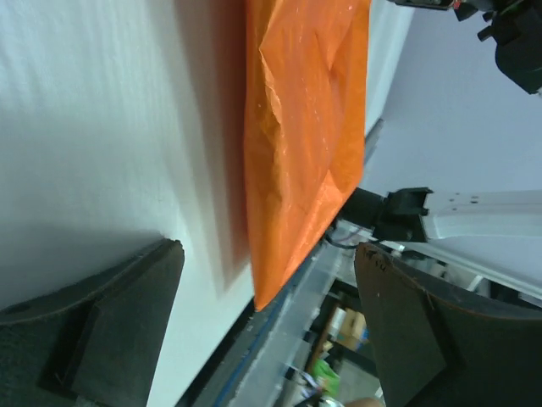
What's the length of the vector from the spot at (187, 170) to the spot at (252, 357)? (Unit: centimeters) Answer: about 32.1 centimeters
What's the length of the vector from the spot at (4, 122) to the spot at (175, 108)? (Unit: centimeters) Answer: about 5.7 centimeters
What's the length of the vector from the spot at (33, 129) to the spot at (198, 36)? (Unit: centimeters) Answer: about 6.6 centimeters
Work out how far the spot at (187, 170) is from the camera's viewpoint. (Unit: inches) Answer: about 5.6 inches
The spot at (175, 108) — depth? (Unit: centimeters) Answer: about 12.2 centimeters
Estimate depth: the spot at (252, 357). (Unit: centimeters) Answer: about 39.7 centimeters
